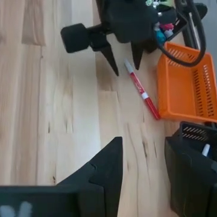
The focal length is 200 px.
Move the jaws to point at the black bin at [205, 148]: how far each way?
a: 14.8 centimeters left, then 14.9 centimeters up b: 14.8 centimeters right, then 14.9 centimeters up c: 14.8 centimeters left, then 14.9 centimeters down d: 14.8 centimeters right, then 14.9 centimeters down
Answer: d
Quick check: fingertips to the red marker at [141, 90], along the approach axis, how far?
a: 17.2 centimeters b: 27.5 centimeters
Answer: b
Left or right of the claw is the orange bin at [187, 84]?
a: right b: left
Answer: a
